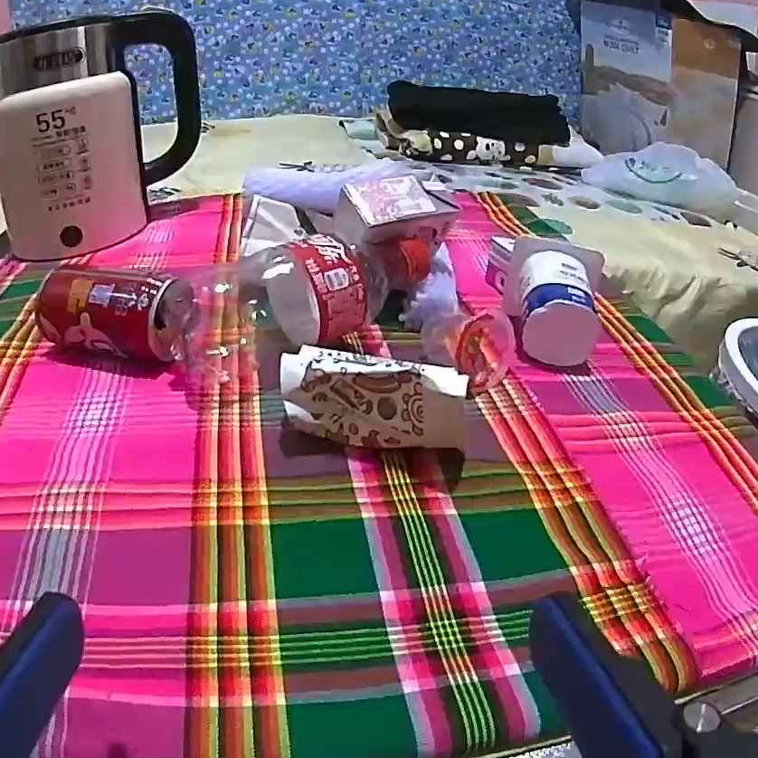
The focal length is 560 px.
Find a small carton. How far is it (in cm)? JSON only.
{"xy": [392, 205], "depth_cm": 29.9}
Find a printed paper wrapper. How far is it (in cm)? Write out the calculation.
Pixel: (374, 409)
Edge pixels: (281, 388), (467, 417)
Span in the image = sqrt((467 - 281)**2 + (417 - 388)**2) = 188 px
Actual span ~ 7.5 cm
Depth = focal length * actual span / span in the image = 560 * 7.5 / 188 = 22.3 cm
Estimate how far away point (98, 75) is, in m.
0.37
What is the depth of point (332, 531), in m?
0.21
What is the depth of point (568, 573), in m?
0.19
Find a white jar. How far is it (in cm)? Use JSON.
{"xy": [557, 294], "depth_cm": 27.4}
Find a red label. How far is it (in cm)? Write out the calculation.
Pixel: (336, 287)
Edge pixels: (316, 235), (347, 333)
Span in the image = sqrt((347 - 316)**2 + (333 - 235)**2) = 103 px
Actual span ~ 5.4 cm
Depth = focal length * actual span / span in the image = 560 * 5.4 / 103 = 29.4 cm
